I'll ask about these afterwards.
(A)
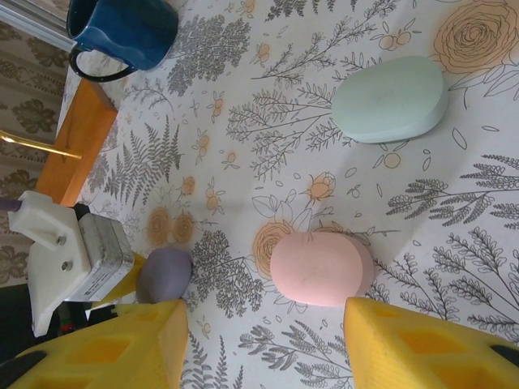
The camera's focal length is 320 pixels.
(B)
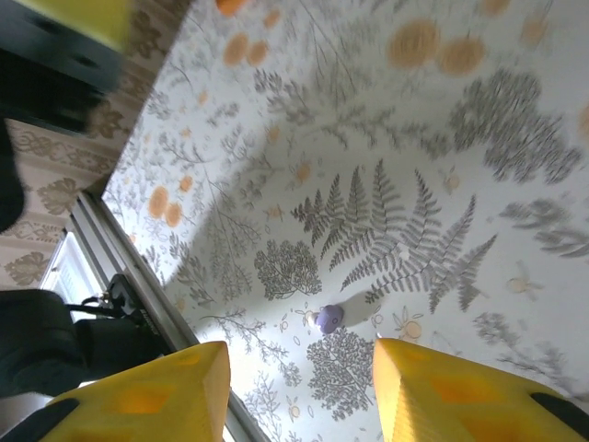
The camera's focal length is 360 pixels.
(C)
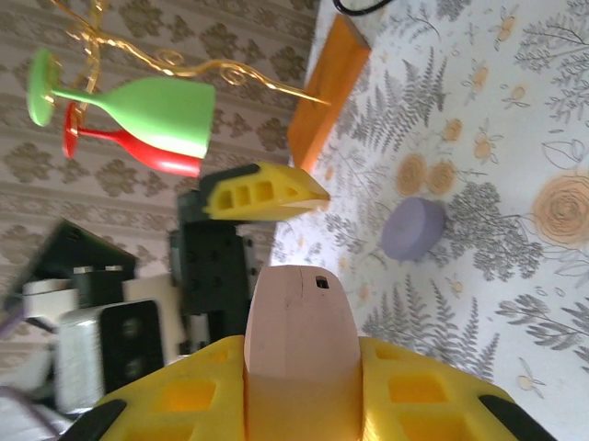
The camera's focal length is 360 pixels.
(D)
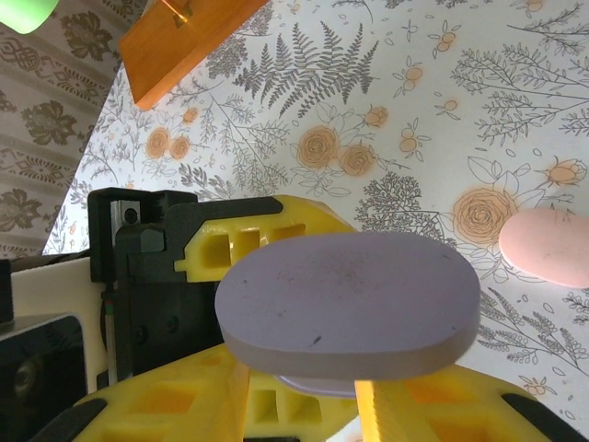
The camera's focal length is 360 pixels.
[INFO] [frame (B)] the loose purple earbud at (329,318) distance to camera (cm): 25.5
